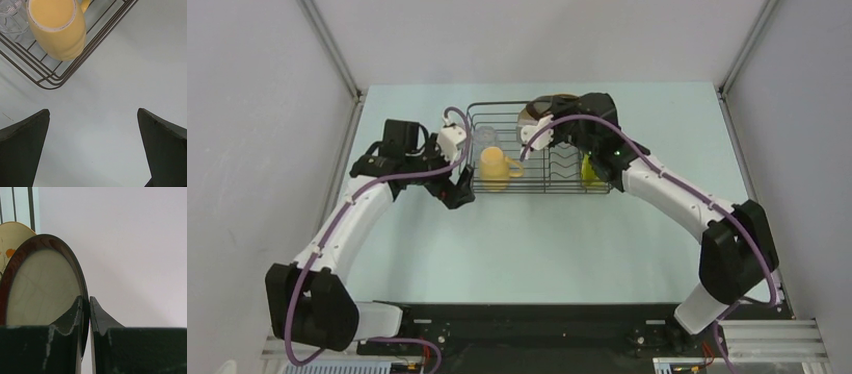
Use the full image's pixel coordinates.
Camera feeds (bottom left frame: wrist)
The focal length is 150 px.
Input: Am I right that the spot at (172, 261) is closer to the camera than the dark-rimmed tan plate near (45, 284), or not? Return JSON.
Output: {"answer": false}
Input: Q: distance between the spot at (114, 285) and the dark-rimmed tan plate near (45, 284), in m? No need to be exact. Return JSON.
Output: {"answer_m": 0.30}
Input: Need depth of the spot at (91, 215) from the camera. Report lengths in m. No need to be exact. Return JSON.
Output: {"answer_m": 0.44}
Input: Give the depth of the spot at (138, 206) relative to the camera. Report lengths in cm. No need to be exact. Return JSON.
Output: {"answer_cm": 40}
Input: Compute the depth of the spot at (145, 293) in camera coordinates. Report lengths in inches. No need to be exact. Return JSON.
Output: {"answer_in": 18}
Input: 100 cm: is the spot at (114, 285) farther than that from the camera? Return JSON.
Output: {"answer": false}
